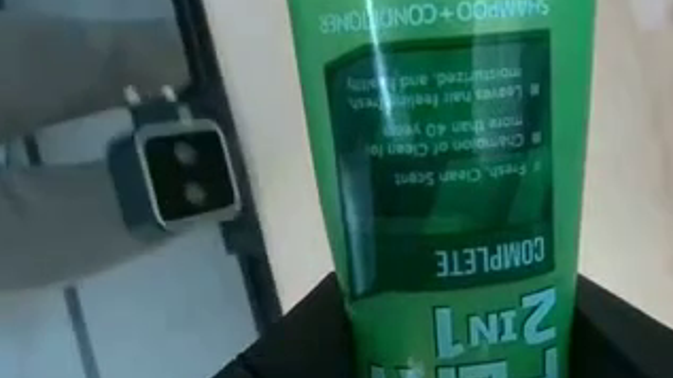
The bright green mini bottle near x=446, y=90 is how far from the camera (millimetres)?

It's 73 mm away.

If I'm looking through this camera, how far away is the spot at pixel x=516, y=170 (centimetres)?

Approximately 7.6 cm.

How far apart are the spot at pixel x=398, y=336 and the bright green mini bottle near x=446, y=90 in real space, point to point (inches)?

They're about 1.2 in apart.

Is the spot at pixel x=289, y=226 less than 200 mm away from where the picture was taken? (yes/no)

No.

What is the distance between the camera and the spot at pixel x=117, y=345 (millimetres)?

Somewhere near 1790 mm.

